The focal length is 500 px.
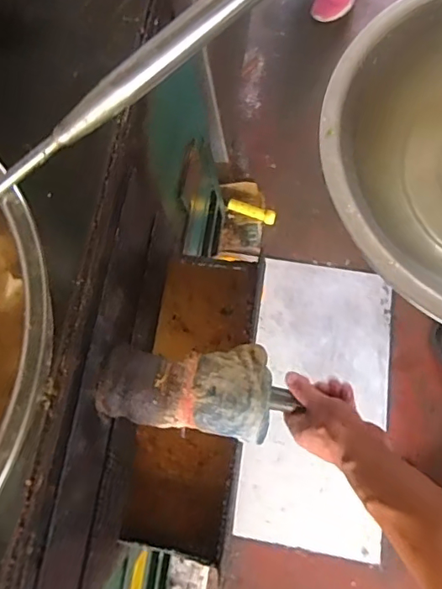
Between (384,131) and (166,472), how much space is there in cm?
45.7

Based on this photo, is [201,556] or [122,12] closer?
[122,12]

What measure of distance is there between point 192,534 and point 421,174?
0.461 metres

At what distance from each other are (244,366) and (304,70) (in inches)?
48.91

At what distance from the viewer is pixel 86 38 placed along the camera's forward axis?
0.401 m

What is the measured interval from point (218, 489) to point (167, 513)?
62 millimetres

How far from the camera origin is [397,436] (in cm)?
128.3

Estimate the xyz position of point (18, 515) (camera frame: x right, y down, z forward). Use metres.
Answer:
(-0.126, 0.129, 0.355)

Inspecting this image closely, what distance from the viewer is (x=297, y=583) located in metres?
1.195

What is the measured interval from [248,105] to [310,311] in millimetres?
593

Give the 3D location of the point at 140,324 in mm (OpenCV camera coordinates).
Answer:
(-81, 22, 529)

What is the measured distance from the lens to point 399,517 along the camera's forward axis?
0.446 meters

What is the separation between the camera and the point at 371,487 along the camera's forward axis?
49.0 centimetres

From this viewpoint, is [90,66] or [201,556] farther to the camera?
[201,556]

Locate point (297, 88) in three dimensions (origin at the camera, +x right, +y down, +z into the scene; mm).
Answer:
(232, -627, 1401)

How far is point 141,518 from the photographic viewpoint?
623 mm

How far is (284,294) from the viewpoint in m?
1.312

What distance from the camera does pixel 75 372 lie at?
14.85 inches

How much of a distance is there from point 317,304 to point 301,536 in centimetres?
49.6

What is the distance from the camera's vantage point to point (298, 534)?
4.007 ft
